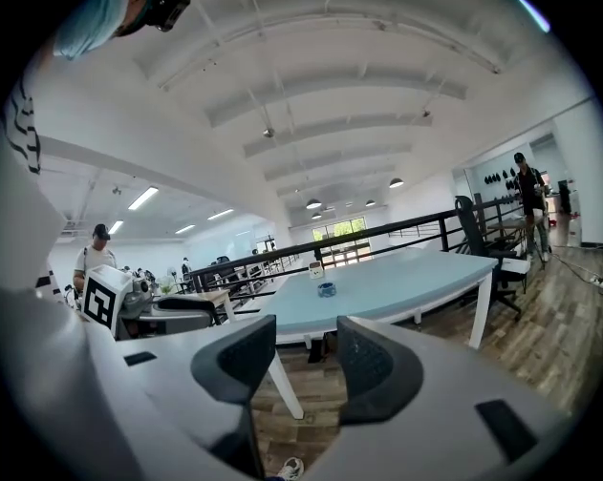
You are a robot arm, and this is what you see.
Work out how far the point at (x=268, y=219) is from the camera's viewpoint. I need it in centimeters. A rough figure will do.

Roughly 481 centimeters.

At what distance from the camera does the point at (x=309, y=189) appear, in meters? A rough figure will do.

6.47 meters or so.

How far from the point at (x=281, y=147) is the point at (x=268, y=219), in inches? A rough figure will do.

Best guess: 90 inches.

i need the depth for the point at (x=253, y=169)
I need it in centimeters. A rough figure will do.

That's 405 centimeters.

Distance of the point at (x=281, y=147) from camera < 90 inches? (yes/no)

No

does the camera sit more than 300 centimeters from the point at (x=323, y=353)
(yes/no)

No

